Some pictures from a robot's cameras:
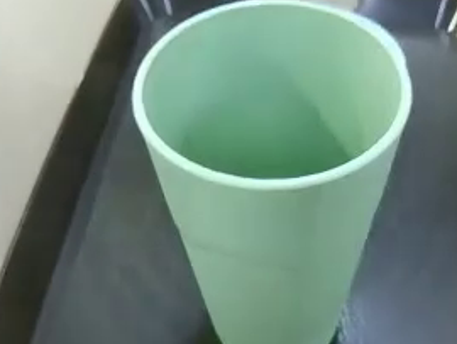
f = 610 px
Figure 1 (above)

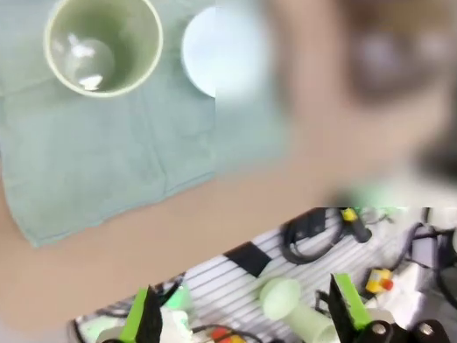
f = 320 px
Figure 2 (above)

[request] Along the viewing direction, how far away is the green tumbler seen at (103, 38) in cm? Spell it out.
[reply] thirty-two centimetres
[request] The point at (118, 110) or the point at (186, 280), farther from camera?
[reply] the point at (186, 280)
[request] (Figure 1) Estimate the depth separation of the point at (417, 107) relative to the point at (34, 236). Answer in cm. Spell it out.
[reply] seven centimetres
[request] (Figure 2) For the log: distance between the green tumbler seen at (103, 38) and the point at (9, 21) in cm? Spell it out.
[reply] twelve centimetres
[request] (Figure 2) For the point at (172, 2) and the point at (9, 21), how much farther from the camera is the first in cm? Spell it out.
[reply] ten centimetres
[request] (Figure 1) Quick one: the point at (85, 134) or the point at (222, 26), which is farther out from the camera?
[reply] the point at (85, 134)
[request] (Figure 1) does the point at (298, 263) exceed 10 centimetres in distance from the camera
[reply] yes
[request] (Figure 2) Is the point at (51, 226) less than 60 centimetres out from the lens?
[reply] yes
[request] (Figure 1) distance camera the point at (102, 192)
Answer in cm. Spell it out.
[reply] thirty-seven centimetres
